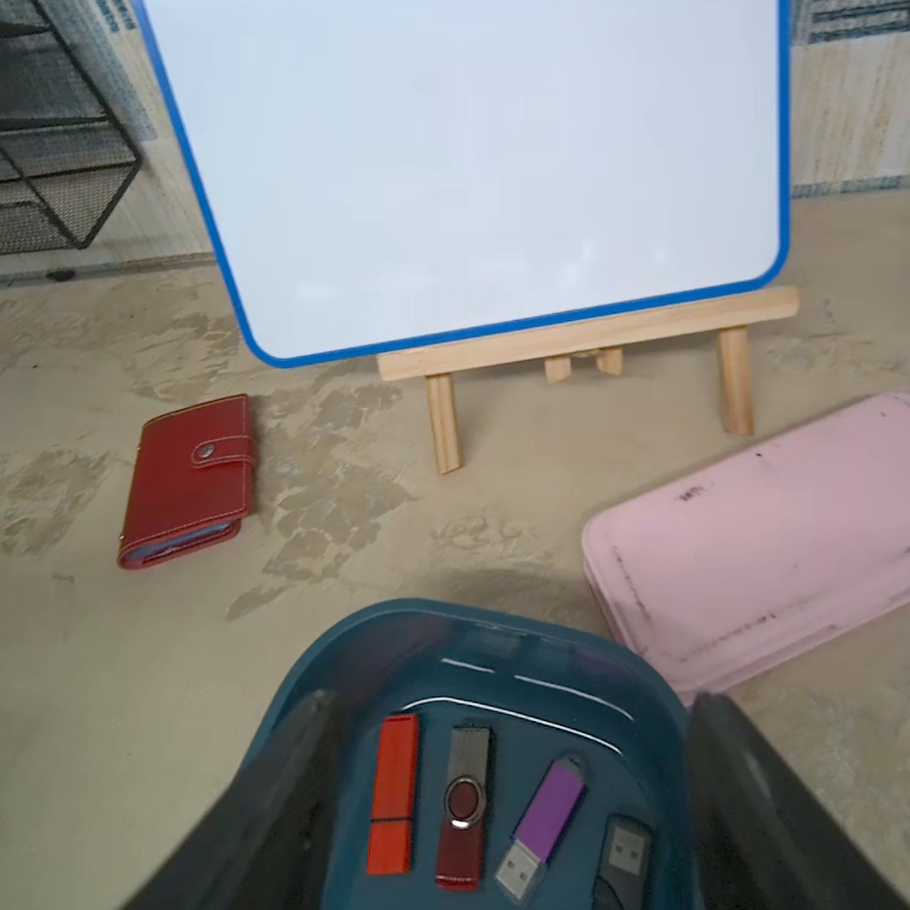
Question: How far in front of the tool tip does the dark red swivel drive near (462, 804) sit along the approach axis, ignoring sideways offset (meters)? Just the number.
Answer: 0.089

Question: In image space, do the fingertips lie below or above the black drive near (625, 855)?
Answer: above

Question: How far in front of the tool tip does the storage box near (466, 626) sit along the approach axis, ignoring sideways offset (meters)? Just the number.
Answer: 0.120

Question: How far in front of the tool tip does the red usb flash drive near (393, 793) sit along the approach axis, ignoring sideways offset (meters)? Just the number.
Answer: 0.095

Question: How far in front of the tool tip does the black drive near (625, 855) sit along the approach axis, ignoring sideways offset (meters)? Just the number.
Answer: 0.072

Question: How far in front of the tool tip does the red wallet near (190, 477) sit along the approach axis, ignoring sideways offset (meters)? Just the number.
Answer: 0.261

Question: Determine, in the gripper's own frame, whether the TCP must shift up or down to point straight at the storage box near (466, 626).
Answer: down

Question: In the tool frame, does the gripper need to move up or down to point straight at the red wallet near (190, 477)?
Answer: down

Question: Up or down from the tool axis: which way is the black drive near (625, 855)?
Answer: down

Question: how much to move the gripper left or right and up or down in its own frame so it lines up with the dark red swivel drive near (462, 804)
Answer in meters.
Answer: 0.023 to the left, 0.166 down

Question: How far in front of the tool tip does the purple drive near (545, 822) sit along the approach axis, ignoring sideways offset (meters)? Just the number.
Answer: 0.082

